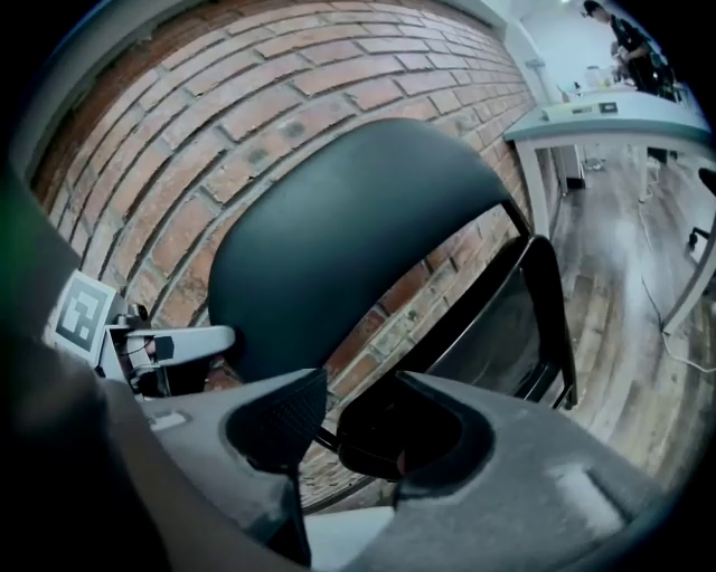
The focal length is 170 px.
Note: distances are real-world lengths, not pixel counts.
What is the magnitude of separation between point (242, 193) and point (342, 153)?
129mm

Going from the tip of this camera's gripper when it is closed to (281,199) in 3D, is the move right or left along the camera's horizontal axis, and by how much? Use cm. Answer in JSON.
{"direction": "left", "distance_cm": 7.0}

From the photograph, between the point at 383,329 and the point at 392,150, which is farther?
the point at 383,329

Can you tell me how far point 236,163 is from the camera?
0.496 ft

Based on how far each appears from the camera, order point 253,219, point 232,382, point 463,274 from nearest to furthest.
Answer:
1. point 253,219
2. point 232,382
3. point 463,274

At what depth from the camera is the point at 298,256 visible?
153 mm

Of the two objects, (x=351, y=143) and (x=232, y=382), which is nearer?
(x=351, y=143)

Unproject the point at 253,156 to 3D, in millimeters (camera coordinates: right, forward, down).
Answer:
(-133, 157, -159)

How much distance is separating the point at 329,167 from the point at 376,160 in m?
0.049

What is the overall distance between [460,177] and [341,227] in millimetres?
161

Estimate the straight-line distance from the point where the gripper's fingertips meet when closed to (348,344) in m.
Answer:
0.176

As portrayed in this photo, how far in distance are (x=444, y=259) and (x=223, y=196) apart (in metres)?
0.378

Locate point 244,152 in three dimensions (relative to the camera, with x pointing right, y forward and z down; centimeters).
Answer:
(-14.4, 15.1, -16.5)

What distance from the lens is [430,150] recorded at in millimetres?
154

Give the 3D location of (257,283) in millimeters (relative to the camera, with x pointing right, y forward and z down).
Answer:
(-102, 151, -2)

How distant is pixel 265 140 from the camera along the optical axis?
15.6cm

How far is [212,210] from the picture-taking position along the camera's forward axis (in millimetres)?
154

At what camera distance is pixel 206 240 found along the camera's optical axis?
16.0 cm

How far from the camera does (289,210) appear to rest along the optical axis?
144mm

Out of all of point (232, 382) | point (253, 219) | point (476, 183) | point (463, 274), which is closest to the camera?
point (253, 219)

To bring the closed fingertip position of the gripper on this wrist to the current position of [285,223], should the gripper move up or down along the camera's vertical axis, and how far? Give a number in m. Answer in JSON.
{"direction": "up", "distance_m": 0.111}

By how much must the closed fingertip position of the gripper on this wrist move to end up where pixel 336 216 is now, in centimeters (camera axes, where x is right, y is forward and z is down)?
(-1.7, 4.7, -12.0)

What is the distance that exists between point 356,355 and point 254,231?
248mm

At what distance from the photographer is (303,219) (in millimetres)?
148

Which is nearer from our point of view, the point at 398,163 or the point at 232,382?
the point at 398,163

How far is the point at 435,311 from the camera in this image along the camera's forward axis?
34.5cm

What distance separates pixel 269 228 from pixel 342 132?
180 mm
